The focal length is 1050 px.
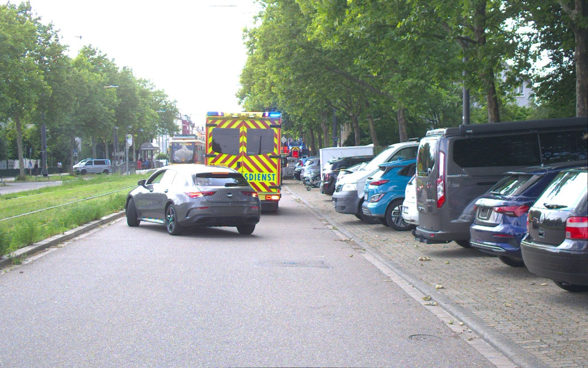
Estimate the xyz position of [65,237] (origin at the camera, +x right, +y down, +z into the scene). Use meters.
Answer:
(-4.09, 1.03, 18.95)

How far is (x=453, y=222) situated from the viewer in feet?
53.1

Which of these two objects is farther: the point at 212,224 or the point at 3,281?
the point at 212,224

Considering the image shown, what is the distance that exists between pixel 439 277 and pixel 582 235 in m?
3.93

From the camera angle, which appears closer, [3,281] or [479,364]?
[479,364]

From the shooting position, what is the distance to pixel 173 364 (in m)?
7.95

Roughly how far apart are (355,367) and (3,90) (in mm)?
69060

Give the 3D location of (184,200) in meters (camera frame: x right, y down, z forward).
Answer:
(-2.19, 0.40, 21.40)

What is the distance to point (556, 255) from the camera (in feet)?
34.4

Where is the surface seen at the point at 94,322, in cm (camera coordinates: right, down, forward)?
(-188, 134, 998)

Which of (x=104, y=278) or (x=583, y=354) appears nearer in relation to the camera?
(x=583, y=354)

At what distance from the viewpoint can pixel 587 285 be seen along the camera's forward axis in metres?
10.2

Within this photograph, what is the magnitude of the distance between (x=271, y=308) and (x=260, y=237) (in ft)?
33.5

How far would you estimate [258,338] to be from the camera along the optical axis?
9277 millimetres

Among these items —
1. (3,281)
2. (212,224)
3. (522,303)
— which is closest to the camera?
(522,303)

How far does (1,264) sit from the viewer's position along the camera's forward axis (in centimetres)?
1418

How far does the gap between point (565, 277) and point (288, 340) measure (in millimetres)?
3033

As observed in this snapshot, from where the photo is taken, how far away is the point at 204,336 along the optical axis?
9.31 m

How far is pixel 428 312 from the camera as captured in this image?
11045 millimetres

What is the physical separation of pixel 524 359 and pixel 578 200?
3696mm

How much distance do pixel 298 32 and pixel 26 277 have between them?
4581cm

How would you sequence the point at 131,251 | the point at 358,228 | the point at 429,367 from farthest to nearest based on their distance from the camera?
the point at 358,228 → the point at 131,251 → the point at 429,367

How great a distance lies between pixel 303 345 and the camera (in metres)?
8.97
